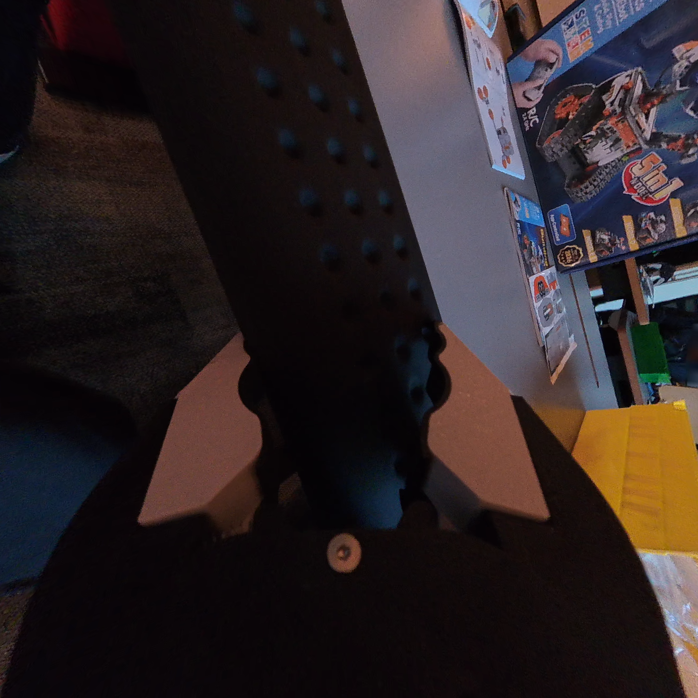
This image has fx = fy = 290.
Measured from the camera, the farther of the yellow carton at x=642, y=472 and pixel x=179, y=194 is pixel x=179, y=194.
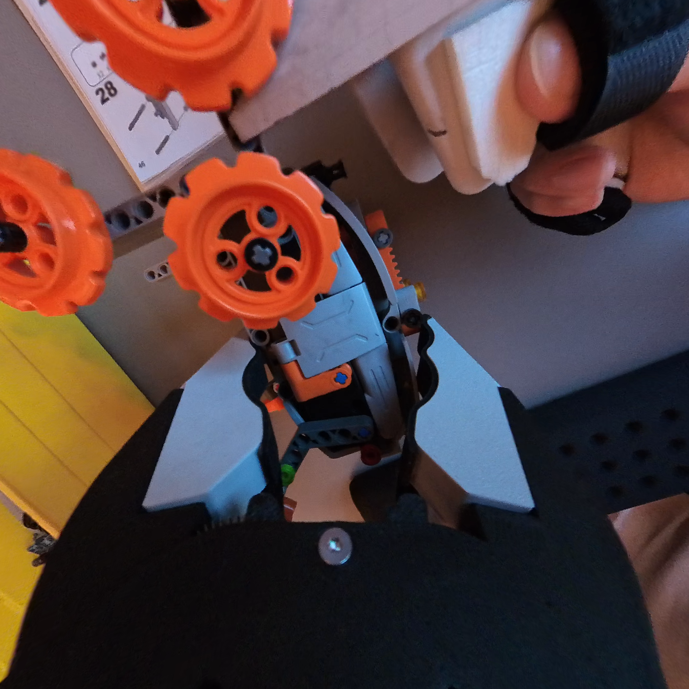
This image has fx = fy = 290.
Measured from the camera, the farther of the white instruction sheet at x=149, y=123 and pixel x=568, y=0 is the white instruction sheet at x=149, y=123.
